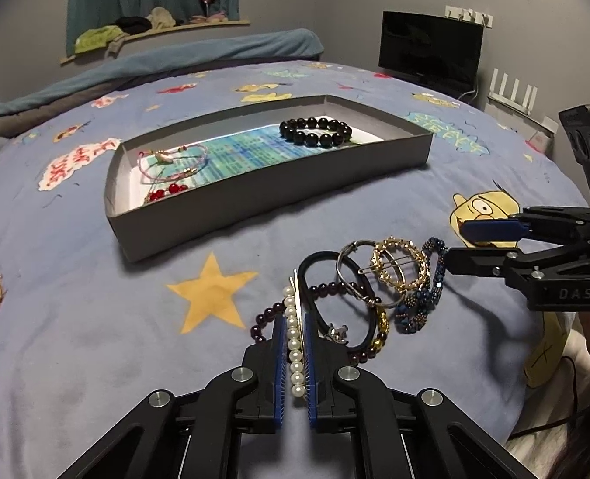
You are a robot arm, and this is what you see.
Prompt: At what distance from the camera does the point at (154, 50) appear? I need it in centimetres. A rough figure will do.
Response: approximately 85cm

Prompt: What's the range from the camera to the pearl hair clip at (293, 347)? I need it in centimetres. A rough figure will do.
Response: approximately 11cm

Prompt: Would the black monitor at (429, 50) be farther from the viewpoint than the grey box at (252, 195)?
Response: yes

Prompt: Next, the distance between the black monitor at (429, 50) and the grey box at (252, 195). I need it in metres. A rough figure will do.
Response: approximately 1.69m

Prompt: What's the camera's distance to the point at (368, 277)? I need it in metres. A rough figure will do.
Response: approximately 0.15m

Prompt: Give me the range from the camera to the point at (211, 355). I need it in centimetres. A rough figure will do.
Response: approximately 12cm

